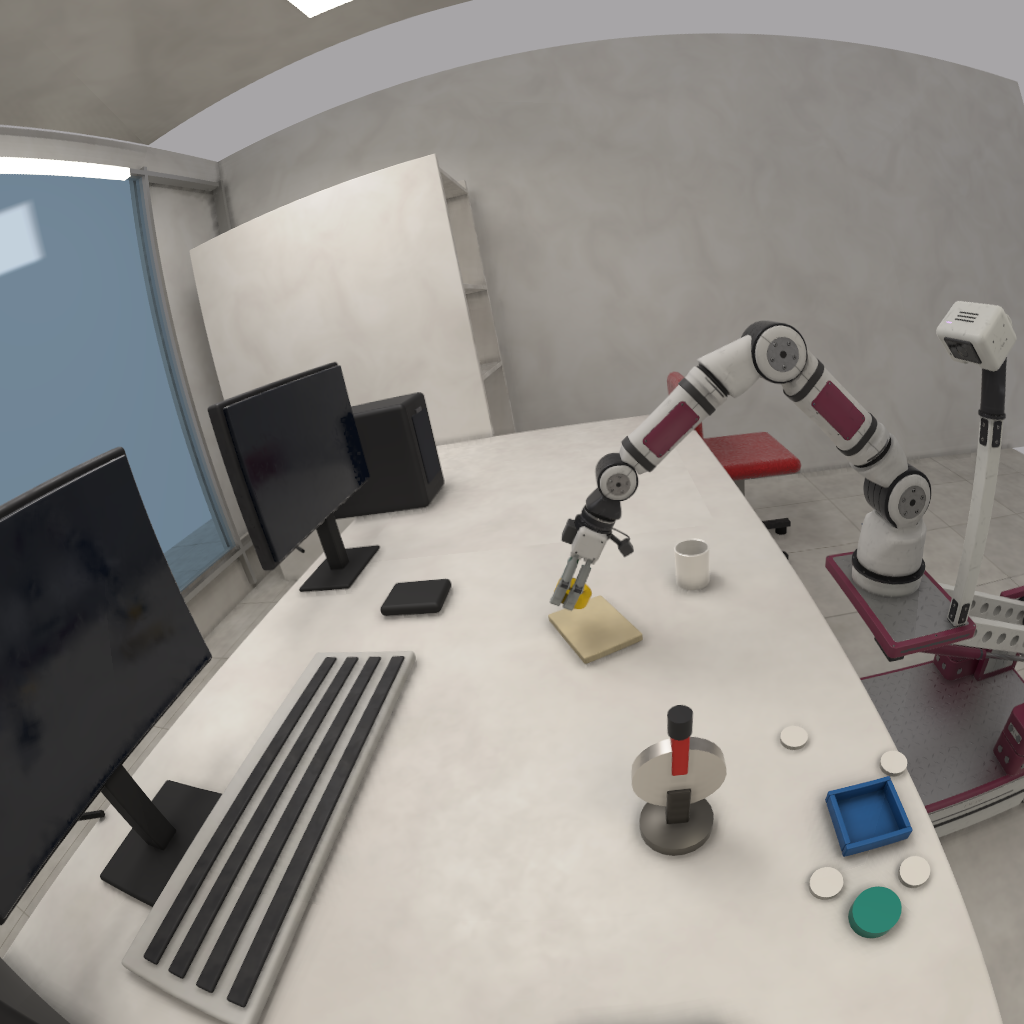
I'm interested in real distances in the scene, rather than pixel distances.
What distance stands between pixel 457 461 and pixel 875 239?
3.208 m

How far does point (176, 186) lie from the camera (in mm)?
2661

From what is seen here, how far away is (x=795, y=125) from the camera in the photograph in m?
2.421

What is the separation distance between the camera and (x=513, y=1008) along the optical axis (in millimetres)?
389

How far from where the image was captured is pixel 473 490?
200.5 centimetres

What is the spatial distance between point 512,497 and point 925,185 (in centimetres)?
376.0

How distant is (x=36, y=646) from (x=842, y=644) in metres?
2.384

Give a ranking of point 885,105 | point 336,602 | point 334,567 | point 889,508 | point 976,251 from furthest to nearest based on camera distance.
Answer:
point 976,251
point 885,105
point 334,567
point 336,602
point 889,508

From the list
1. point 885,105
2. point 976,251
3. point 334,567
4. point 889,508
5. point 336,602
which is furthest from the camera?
point 976,251

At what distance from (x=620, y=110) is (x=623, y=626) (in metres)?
3.246

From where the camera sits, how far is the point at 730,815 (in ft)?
1.895

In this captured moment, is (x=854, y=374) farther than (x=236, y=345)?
Yes

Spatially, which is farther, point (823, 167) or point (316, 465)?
point (823, 167)

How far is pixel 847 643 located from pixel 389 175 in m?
3.053

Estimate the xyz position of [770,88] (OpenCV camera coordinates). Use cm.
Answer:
(170.9, -279.9, 234.0)

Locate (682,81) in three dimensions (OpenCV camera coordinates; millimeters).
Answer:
(1102, -2783, 2437)

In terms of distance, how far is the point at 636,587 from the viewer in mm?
1161

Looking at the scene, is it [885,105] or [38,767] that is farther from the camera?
[885,105]

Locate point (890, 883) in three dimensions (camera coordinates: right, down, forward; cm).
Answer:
(45.7, 44.9, 39.7)

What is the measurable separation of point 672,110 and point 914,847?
370.7 centimetres

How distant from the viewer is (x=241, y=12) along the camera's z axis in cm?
131.7

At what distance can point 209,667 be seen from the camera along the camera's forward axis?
8.120ft

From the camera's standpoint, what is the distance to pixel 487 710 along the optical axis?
88.3 centimetres
